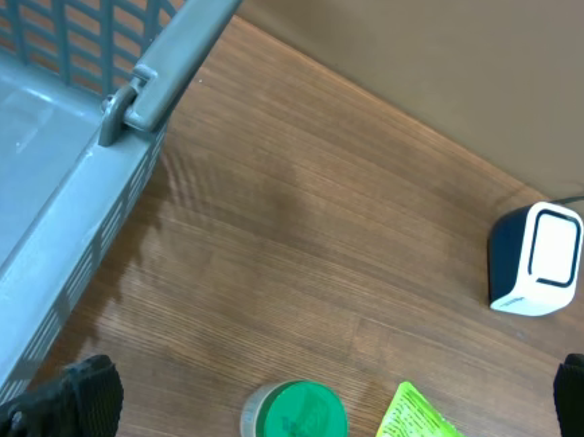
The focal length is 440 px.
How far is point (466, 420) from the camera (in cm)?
46.6
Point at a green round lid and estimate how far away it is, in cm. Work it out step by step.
Position in the image: (302, 424)
Edges: (256, 423), (347, 423)
Size in the image = 347 - 256 = 91 px
Real size: about 6.9 cm
Depth = focal length * real size / size in the image = 440 * 6.9 / 91 = 33.4 cm
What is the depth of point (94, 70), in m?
0.37
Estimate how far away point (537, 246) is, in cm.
48.5
